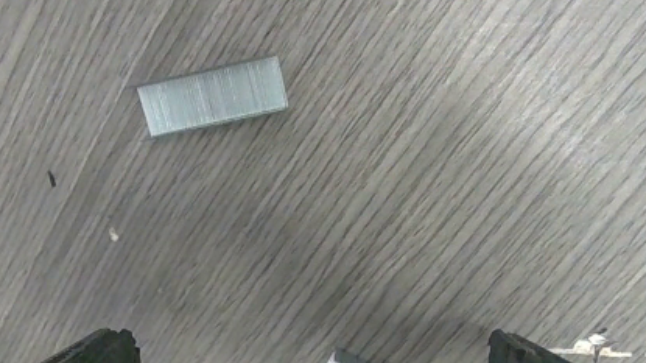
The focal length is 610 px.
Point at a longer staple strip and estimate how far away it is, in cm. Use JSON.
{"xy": [243, 91], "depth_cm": 14.0}
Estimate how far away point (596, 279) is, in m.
0.149
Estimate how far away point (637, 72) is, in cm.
13.3
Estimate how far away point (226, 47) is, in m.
0.139
